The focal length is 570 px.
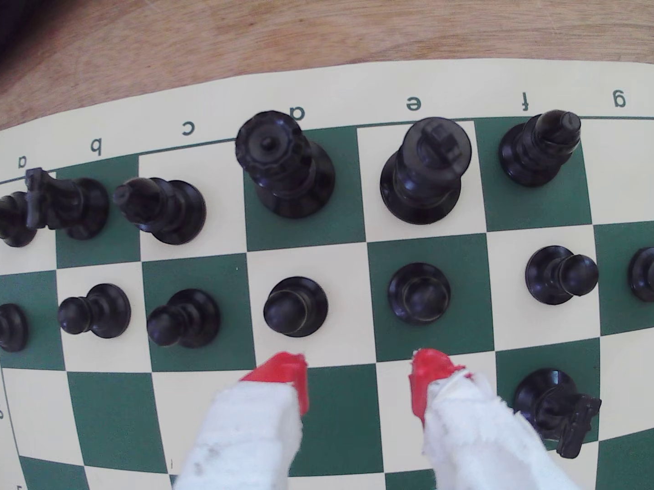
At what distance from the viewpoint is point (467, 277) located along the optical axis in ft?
0.56

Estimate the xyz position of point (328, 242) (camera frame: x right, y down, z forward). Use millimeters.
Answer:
(0, -1, 174)

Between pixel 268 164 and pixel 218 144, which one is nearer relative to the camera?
pixel 268 164

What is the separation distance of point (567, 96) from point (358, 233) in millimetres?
86

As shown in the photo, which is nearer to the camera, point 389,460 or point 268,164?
point 268,164

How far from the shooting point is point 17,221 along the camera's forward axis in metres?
0.17

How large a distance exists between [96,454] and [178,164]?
11.0 cm

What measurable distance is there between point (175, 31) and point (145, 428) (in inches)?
5.62

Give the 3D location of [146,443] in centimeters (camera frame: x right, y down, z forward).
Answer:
(-6.4, 6.9, 17.5)

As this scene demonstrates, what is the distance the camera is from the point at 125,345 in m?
0.18

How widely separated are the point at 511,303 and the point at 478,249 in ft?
0.07

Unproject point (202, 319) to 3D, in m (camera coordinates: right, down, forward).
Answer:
(-0.039, 0.023, 0.169)

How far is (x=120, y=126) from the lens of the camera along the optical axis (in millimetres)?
183

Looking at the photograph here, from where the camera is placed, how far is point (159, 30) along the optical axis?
18.5 centimetres

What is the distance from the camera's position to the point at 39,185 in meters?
0.15

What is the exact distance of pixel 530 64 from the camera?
0.17 metres

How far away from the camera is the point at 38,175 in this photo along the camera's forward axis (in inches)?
5.78

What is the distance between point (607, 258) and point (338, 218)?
9.0 centimetres

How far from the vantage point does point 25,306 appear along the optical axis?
0.600 ft

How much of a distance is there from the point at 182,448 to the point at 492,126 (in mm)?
149
